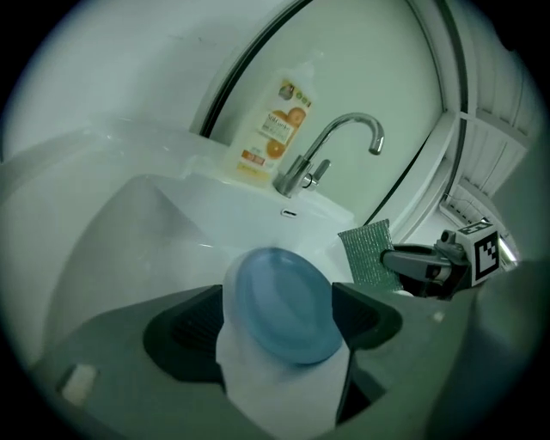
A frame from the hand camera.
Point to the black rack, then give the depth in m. not found
